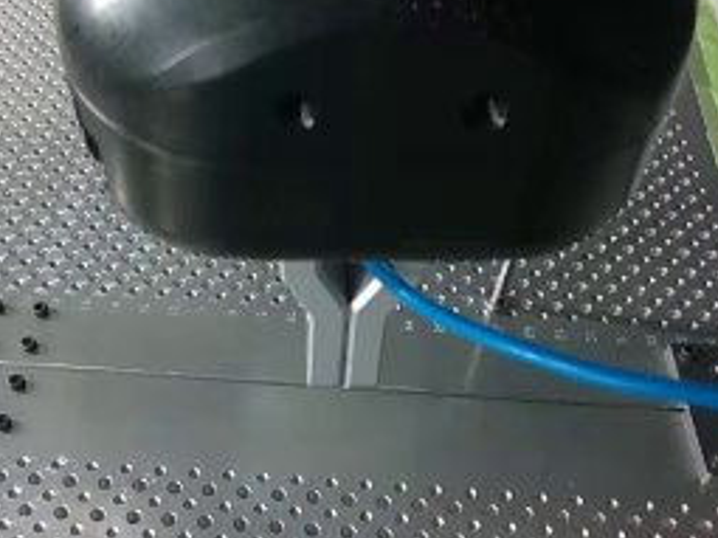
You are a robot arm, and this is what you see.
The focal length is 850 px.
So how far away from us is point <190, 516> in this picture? 46.3 cm
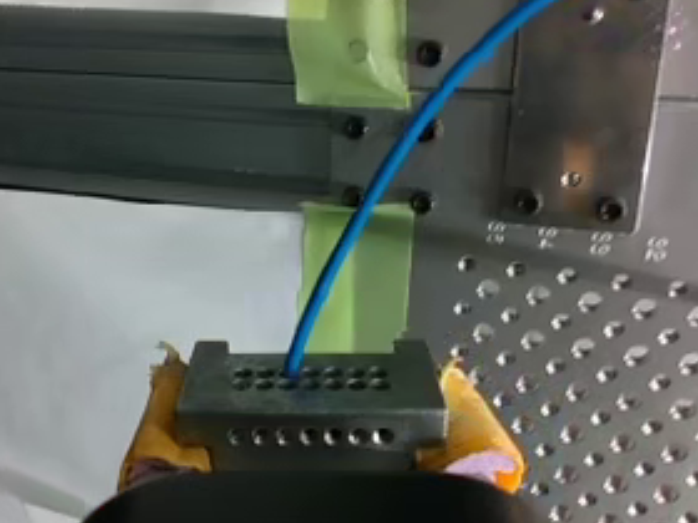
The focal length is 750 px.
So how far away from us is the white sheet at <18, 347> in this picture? 41.5 cm
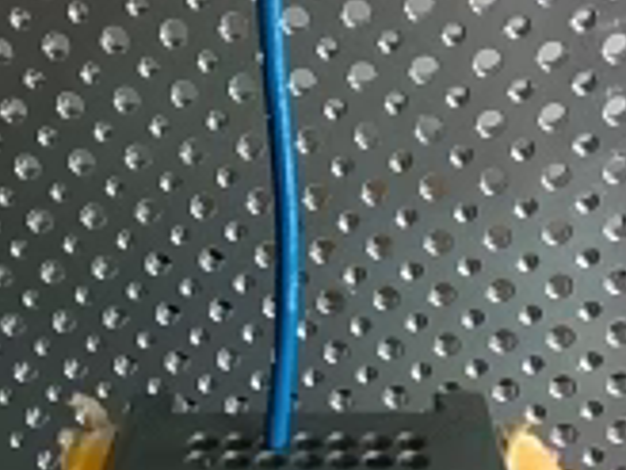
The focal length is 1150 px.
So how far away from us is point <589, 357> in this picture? 41.3 cm
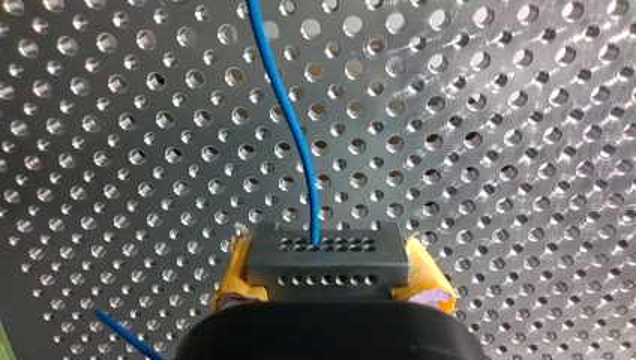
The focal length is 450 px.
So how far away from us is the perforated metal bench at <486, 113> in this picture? 23.1 cm
